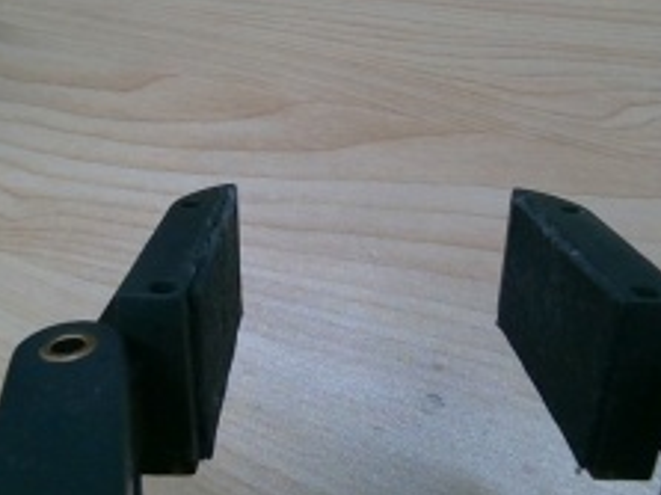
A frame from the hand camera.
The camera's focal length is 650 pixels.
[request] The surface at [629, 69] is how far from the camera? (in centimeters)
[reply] ~21 cm
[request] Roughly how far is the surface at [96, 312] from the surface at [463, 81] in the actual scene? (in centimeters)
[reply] ~14 cm
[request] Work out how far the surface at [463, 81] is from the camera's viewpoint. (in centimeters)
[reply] ~21 cm
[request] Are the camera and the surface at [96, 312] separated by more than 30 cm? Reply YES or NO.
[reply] NO
